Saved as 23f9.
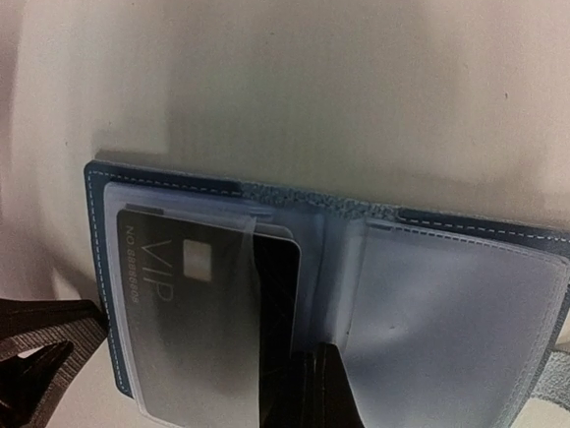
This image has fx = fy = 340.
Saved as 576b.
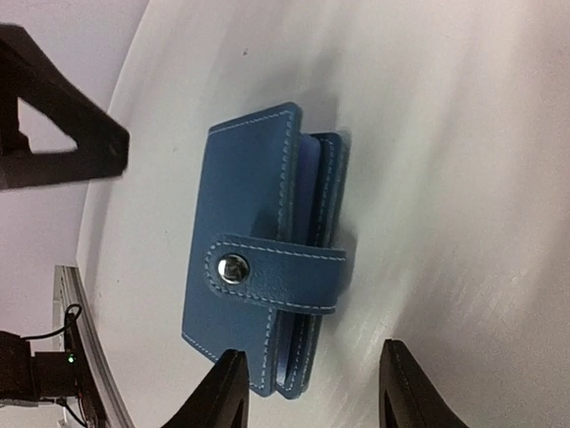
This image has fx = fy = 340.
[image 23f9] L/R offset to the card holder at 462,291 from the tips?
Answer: right 4.1 cm
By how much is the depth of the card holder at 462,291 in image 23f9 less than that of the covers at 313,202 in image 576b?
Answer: 4.1 cm
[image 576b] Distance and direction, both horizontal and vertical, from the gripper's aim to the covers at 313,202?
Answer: right 0.3 cm, up 3.2 cm
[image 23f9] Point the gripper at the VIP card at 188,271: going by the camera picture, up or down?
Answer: up
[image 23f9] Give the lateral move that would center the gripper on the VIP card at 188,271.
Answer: left 3.2 cm
